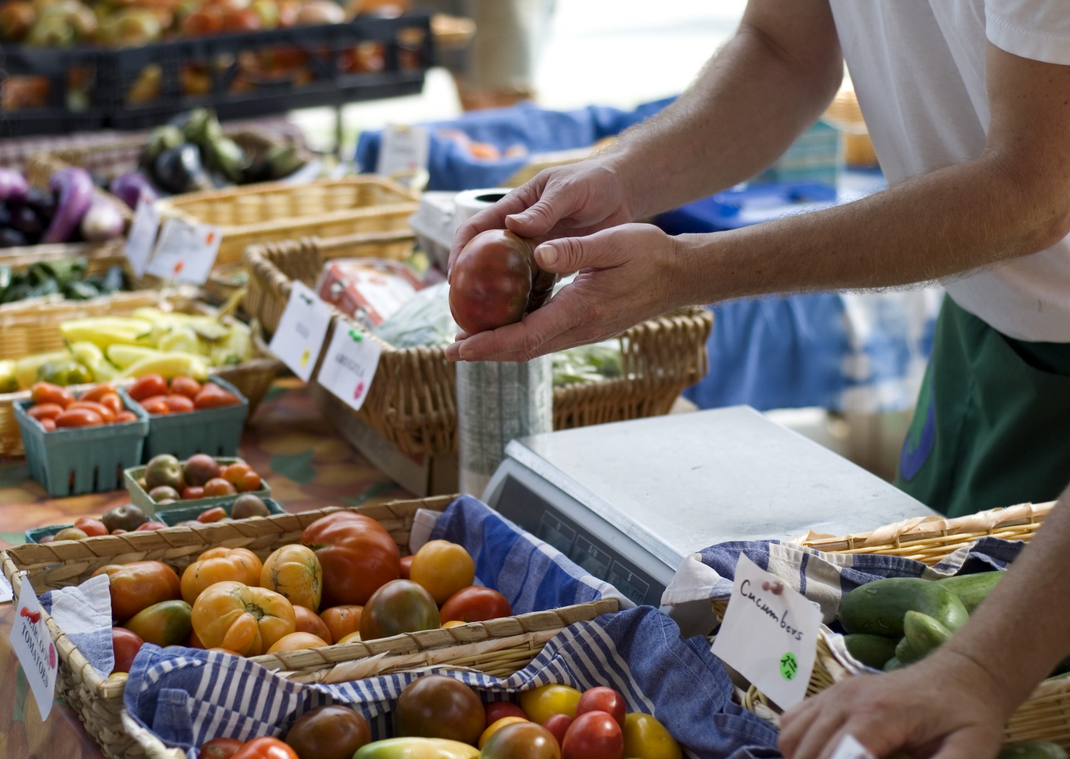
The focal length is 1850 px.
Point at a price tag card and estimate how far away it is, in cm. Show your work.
Location: (769, 634)
Opposite edges: (744, 555), (793, 705)
Size in the image = sqrt((793 - 744)^2 + (705 - 555)^2) = 158 px
Physical size: about 10.1 cm
Depth = focal length * physical size / size in the image = 1850 * 10.1 / 158 = 118.3 cm
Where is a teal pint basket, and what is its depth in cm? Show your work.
Location: (81, 452)
Opposite edges: (26, 455), (142, 448)
Size in the image = sqrt((142 - 26)^2 + (455 - 448)^2) = 116 px
Physical size: about 11.1 cm
Depth = focal length * physical size / size in the image = 1850 * 11.1 / 116 = 177.0 cm
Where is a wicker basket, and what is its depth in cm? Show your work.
Location: (431, 376)
Opposite edges: (248, 309), (695, 382)
Size in the image = sqrt((695 - 248)^2 + (382 - 309)^2) = 453 px
Physical size: about 43.4 cm
Depth = focal length * physical size / size in the image = 1850 * 43.4 / 453 = 177.2 cm
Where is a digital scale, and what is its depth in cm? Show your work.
Location: (682, 492)
Opposite edges: (484, 499), (933, 512)
Size in the image = sqrt((933 - 484)^2 + (512 - 499)^2) = 449 px
Physical size: about 35.9 cm
Depth = focal length * physical size / size in the image = 1850 * 35.9 / 449 = 147.9 cm
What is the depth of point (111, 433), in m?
1.749
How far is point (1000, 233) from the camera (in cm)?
130.9
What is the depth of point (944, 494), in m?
1.738
